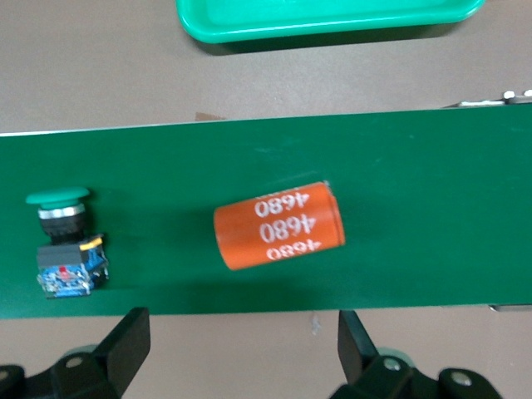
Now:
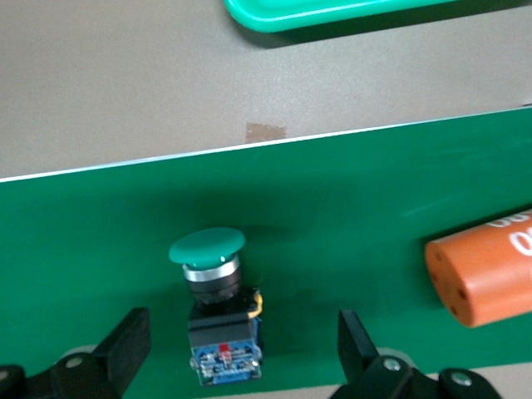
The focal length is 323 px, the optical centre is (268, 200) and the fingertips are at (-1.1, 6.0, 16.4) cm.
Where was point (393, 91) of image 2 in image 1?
[311, 96]
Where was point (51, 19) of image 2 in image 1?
[52, 20]
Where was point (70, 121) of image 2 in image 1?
[59, 100]
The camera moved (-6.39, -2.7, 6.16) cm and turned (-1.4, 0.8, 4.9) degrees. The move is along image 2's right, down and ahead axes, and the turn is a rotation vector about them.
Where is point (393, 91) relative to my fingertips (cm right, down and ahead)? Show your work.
Same point in image 1: (311, 96)
Lens distortion: small
Without the rotation = (311, 96) rotated by (1.4, -0.8, -4.9) degrees = (297, 84)
Shift in x = 297 - 393 = -96 px
Pixels from centre = 297 - 268 = 29 px
Depth = (focal length * move right - pixels from centre * move ahead) / shift = (323 * (-6.39) - 29 * 6.16) / (-96) = (-2063.97 - 178.64) / (-96) = -2242.61 / (-96) = 23.4 cm
Right of the camera = (x - centre x) * depth / focal length = (393 - 268) * 23.4 / 323 = 9.1 cm
Down from the camera = (y - centre y) * depth / focal length = (91 - 200) * 23.4 / 323 = -7.9 cm
Offset = (right, down, depth) - fingertips = (9.1, -7.9, 23.4) - (-1.1, 6.0, 16.4) = (10.2, -13.9, 7.0) cm
Is that point where the fingertips would close? no
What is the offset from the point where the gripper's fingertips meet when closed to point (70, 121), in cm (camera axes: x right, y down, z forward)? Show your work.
Same point in image 1: (59, 100)
Lens distortion: small
Without the rotation = (59, 100) rotated by (1.4, -0.8, -4.9) degrees = (43, 109)
Shift in x = 43 - 70 = -27 px
Pixels from centre = 43 - 268 = -225 px
Depth = (focal length * move right - pixels from centre * move ahead) / shift = (323 * (-6.39) - (-225) * 6.16) / (-27) = (-2063.97 - (-1386)) / (-27) = -677.97 / (-27) = 25.1 cm
Right of the camera ≈ -15.6 cm
Down from the camera ≈ -6.3 cm
Offset = (right, down, depth) - fingertips = (-15.6, -6.3, 25.1) - (-1.1, 6.0, 16.4) = (-14.5, -12.3, 8.7) cm
Is that point where the fingertips would close? no
